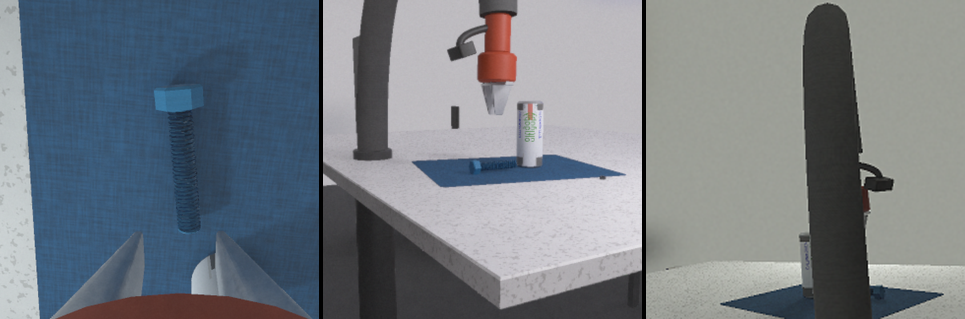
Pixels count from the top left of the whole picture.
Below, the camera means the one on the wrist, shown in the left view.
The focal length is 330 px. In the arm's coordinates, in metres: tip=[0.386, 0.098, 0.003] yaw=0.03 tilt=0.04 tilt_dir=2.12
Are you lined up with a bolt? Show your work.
Bolt: pixel (183, 149)
Spot straight below the gripper: (181, 169)
Gap right in the picture ≈ 0.000 m
Gap up in the picture ≈ 0.013 m
Picture right, in the arm's axes = (cos(yaw), sin(yaw)) = (cos(0.03), sin(0.03)) = (1.000, 0.030)
Picture up, in the arm's axes = (-sin(yaw), cos(yaw)) = (-0.030, 1.000)
Move = gap right × picture right + gap up × picture up = 0.000 × (1.000, 0.030) + 0.013 × (-0.030, 1.000) = (0.000, 0.013) m
Target = tip + move = (0.386, 0.098) + (0.000, 0.013) = (0.386, 0.111) m
Distance to move = √(0.000² + 0.013²) = 0.013 m
Lined up (within 0.02 m)? 0.013 < 0.02, so yes
